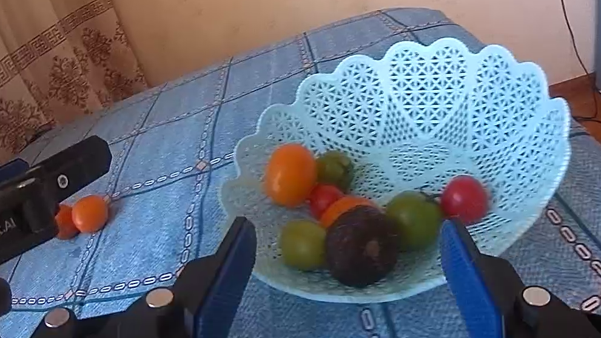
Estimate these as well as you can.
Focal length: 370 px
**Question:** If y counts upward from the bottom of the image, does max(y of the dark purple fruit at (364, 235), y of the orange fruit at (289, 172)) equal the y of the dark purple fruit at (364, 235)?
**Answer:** No

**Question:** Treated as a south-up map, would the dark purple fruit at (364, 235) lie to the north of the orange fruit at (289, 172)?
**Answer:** Yes

